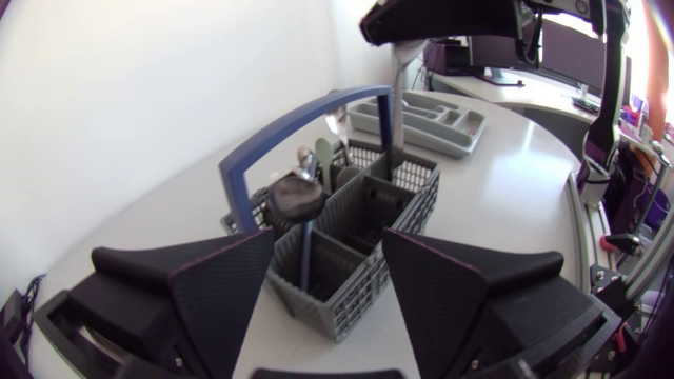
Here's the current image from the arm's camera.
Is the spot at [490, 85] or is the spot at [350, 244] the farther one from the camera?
The spot at [490, 85].
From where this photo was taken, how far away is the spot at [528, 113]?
~137 cm.
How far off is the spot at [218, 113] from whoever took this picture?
~65 cm.
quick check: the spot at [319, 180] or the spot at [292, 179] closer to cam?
The spot at [292, 179].
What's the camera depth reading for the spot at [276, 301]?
~26 cm.
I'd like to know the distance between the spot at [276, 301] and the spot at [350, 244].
~12 cm.
